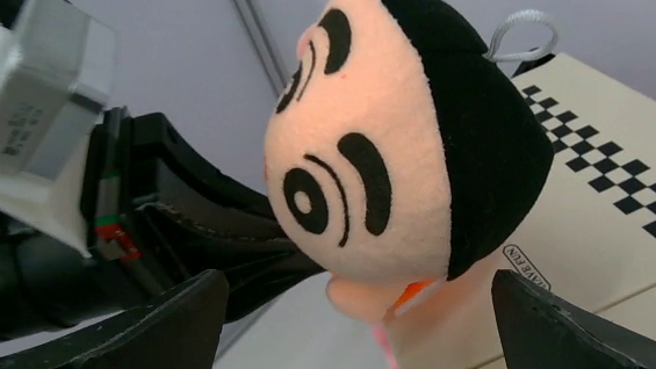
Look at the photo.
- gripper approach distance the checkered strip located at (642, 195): 10.3 cm
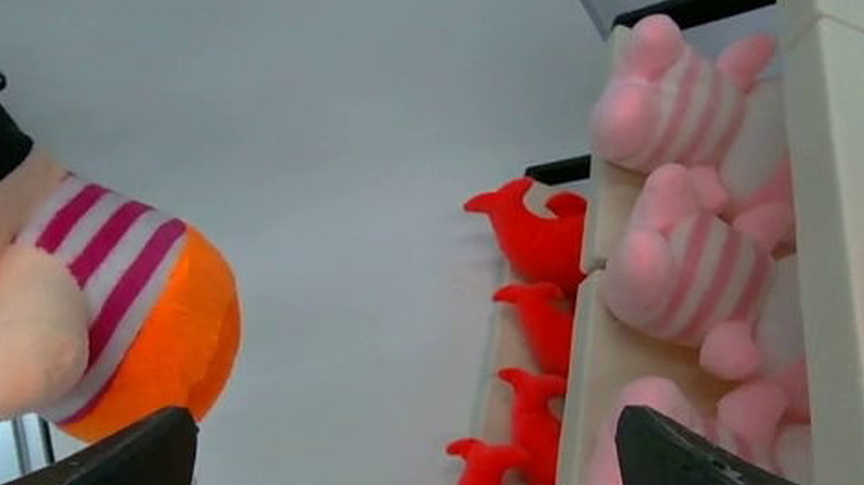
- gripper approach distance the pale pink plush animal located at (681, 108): 31.5 cm
